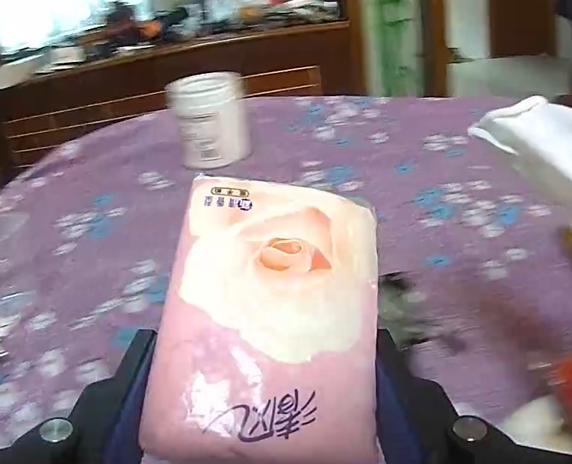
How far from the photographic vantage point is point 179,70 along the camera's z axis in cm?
116.3

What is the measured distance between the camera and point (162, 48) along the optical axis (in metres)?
1.15

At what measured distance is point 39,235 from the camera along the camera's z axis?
0.46 meters

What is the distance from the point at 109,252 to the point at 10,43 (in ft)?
4.62

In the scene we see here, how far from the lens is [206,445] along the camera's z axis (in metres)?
0.09

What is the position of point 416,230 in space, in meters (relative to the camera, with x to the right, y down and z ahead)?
(0.117, -0.001, 0.400)

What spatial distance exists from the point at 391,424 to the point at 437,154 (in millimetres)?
499

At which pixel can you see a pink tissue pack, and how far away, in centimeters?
(272, 315), 10.5 centimeters

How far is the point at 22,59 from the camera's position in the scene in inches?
46.14

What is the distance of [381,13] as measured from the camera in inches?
49.78

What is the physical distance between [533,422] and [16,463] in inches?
8.96

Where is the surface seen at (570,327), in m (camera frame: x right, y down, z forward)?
(0.198, 0.067, 0.271)

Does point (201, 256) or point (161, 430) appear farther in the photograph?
point (201, 256)

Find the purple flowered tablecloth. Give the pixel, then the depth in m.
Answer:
(84, 240), 0.445 m

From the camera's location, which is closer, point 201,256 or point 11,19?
point 201,256

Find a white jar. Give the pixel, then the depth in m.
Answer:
(207, 128), 0.542 m

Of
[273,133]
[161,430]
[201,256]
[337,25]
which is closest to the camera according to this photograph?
[161,430]

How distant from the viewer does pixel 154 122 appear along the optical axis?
25.77 inches

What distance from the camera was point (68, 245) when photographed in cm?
43.9

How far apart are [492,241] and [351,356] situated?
1.036 feet
